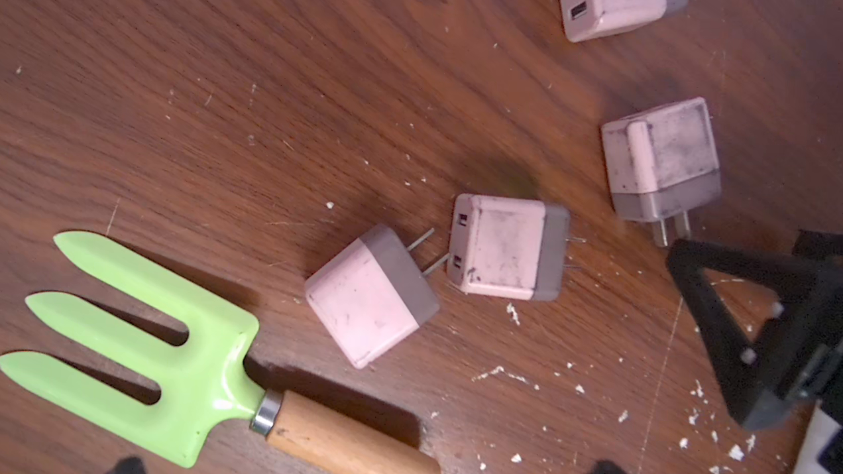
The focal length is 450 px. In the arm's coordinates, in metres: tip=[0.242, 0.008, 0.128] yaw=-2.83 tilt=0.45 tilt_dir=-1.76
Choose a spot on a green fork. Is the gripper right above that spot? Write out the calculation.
Green fork: at (212, 393)
Spot straight below the gripper: (305, 302)
Gap right in the image ≈ -0.041 m
Gap up in the image ≈ -0.030 m
Image right, in the arm's axes = (cos(yaw), sin(yaw)) = (cos(-2.83), sin(-2.83)) = (-0.952, -0.307)
Image up, in the arm's axes = (-sin(yaw), cos(yaw)) = (0.307, -0.952)
Move = gap right * image right + gap up * image up = -0.041 * (-0.952, -0.307) + (-0.030) * (0.307, -0.952) = (0.030, 0.041) m
Target = tip + move = (0.242, 0.008) + (0.030, 0.041) = (0.272, 0.049) m
Distance to move = sqrt(0.030^2 + 0.041^2) = 0.051 m
Lined up (within 0.02 m)? 0.051 >= 0.02, so no
